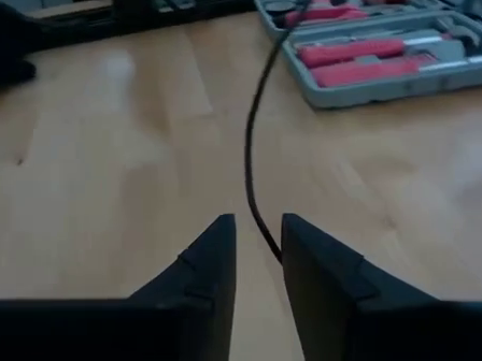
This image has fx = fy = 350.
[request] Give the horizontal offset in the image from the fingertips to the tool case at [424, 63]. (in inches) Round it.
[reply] 7 in to the right
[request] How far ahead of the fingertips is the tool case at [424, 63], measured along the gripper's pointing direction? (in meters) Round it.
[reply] approximately 0.24 m
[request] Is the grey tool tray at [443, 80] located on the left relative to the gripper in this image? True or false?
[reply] false
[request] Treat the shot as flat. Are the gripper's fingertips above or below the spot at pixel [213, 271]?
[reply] above
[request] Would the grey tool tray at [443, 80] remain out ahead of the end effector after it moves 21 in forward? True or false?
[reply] false
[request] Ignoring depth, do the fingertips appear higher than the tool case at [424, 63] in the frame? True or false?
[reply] false
